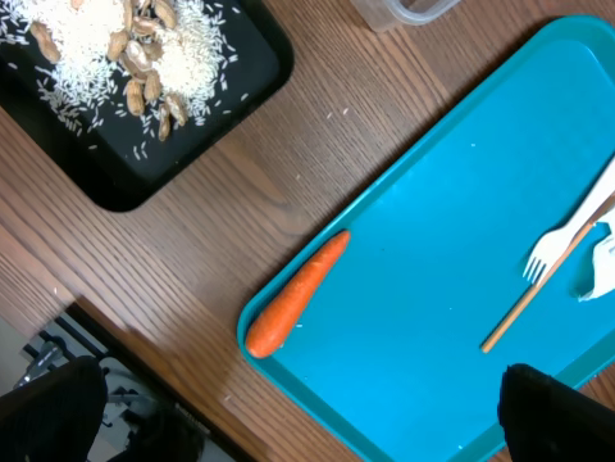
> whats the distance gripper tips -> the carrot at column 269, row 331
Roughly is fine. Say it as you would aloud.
Twenty-seven centimetres
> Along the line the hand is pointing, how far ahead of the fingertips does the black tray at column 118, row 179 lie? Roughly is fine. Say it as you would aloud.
Twenty-five centimetres
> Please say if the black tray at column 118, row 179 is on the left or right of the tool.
Left
